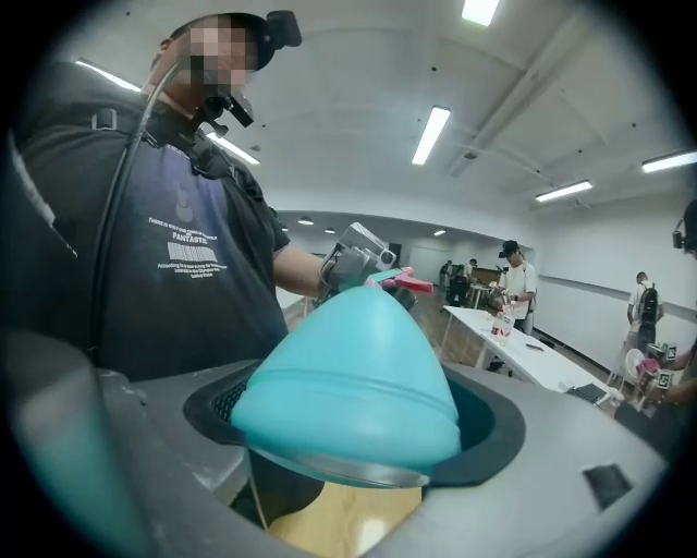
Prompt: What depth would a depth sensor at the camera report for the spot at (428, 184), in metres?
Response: Somewhere near 3.51 meters.

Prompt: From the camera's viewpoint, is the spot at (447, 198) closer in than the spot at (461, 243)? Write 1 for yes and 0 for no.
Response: 1

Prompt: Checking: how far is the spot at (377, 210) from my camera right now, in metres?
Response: I'd say 3.86 meters.

